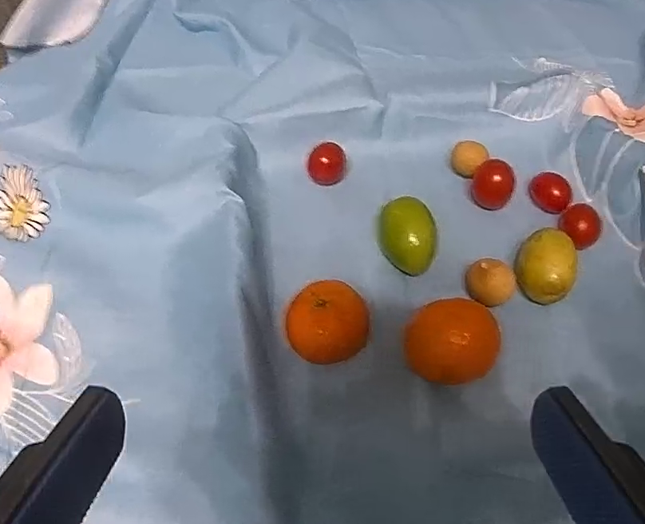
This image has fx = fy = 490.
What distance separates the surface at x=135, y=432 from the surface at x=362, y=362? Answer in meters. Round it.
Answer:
0.12 m
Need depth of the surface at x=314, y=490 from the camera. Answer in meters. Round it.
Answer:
0.21 m
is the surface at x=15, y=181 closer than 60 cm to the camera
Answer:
yep
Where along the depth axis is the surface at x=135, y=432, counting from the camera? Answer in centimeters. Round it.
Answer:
22 cm
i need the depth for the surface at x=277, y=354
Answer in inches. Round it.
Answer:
10 in
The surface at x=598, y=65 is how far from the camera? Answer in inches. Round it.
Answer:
16 in
